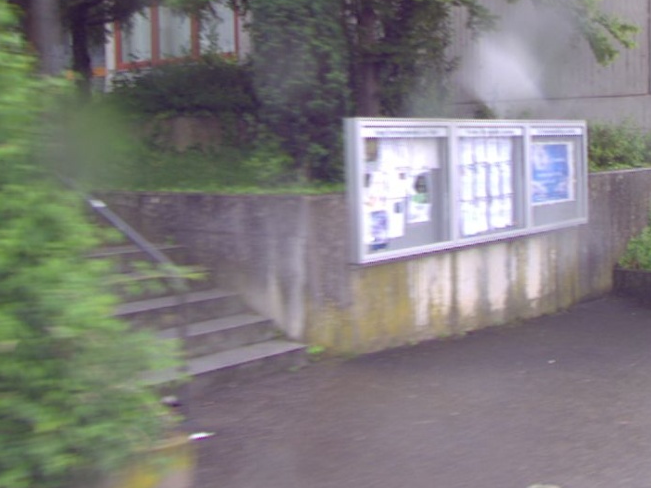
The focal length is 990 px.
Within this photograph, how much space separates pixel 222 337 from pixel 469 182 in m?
3.04

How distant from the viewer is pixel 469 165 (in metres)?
8.88

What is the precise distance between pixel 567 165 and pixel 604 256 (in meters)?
1.36

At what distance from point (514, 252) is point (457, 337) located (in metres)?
1.58

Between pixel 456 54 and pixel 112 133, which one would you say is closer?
pixel 112 133

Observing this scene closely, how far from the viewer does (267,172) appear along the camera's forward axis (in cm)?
845

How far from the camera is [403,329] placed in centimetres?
813

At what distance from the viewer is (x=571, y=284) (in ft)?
34.7

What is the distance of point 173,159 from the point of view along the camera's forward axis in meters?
10.5

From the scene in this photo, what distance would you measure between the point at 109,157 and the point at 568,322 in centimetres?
478

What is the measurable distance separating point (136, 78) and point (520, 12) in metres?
5.63

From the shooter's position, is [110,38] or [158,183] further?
[110,38]

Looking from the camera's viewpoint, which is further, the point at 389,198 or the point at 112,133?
the point at 112,133

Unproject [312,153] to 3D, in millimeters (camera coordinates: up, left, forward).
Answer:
(718, 103, 8165)

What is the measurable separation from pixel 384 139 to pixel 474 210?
59.0 inches

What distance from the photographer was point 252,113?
28.6 ft

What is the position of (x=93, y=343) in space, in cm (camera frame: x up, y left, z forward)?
(-60, 146, 634)

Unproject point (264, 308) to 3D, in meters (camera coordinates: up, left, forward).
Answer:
(-0.46, 0.45, 7.48)

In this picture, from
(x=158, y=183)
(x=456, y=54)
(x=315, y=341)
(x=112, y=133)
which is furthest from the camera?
(x=456, y=54)

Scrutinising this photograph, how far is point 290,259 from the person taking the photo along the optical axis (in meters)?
7.30

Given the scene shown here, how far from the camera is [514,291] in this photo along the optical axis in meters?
9.58

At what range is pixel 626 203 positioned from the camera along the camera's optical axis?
11658 millimetres

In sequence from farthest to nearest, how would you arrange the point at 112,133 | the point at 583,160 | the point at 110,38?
1. the point at 110,38
2. the point at 112,133
3. the point at 583,160
